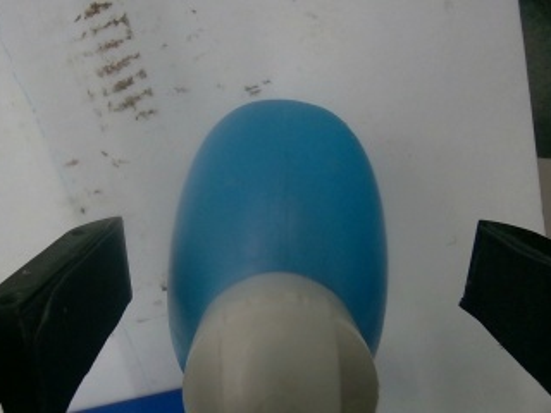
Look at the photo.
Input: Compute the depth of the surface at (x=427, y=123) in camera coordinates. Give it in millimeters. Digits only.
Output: 236
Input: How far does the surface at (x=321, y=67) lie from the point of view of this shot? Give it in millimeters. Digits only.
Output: 227
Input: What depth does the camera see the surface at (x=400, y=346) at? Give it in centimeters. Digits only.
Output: 27.1
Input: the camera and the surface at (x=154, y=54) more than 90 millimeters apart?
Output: yes
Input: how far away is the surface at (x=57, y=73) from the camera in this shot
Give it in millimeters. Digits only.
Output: 223
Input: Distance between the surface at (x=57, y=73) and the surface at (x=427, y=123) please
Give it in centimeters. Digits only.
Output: 23.1
